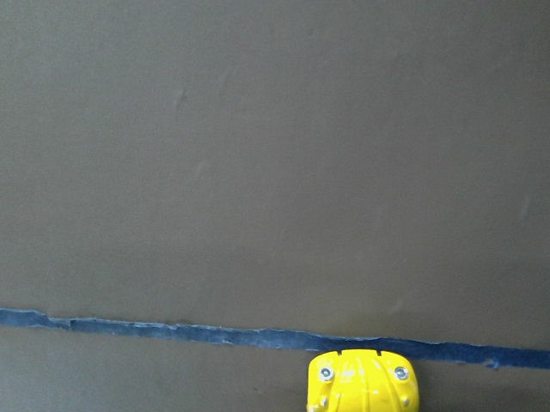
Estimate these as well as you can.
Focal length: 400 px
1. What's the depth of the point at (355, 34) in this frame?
Estimated at 162 mm.
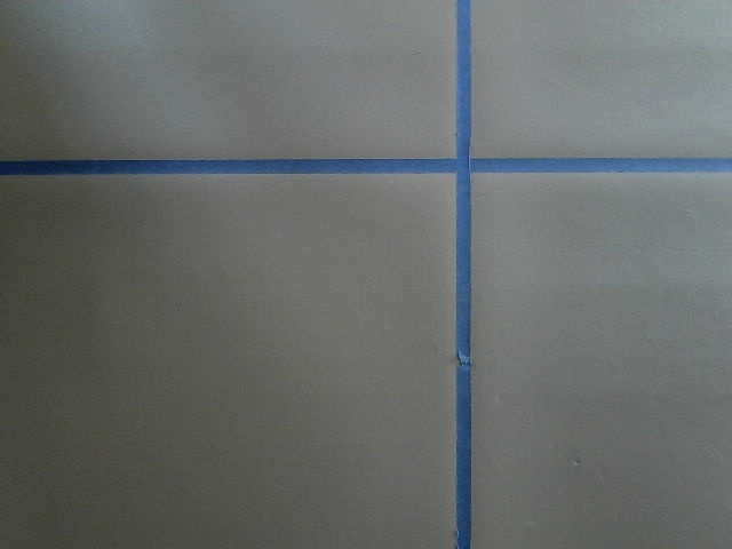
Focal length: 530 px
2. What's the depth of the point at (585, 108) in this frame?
Estimated at 361 mm.
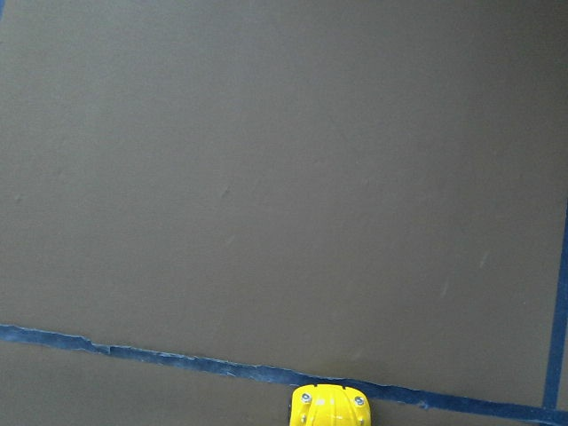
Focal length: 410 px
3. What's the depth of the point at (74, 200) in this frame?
Estimated at 253 mm.
